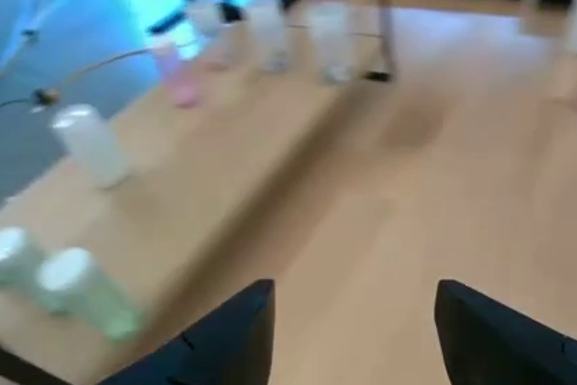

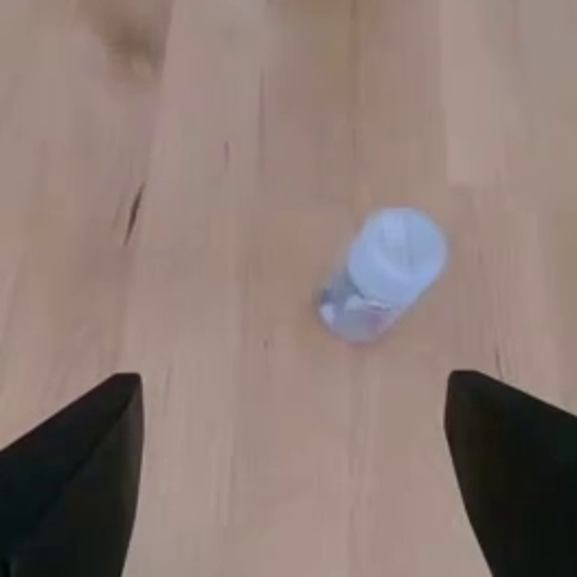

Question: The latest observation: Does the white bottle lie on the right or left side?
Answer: right

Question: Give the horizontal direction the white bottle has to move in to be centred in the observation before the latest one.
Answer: right

